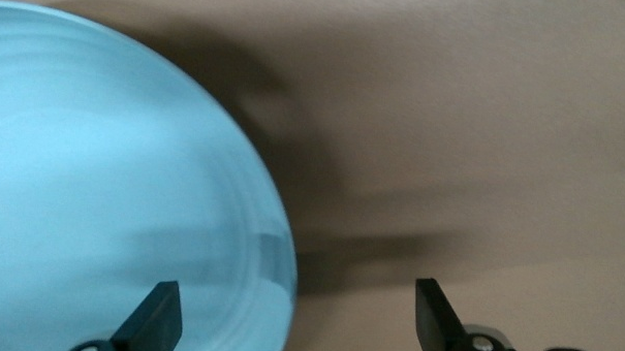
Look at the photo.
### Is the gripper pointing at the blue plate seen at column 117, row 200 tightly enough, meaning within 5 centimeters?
No

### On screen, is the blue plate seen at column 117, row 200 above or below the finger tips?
Above

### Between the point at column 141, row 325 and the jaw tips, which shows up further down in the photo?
The point at column 141, row 325

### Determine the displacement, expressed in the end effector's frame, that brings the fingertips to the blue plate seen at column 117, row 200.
8.0 centimeters left / 3.2 centimeters up / 1.4 centimeters forward

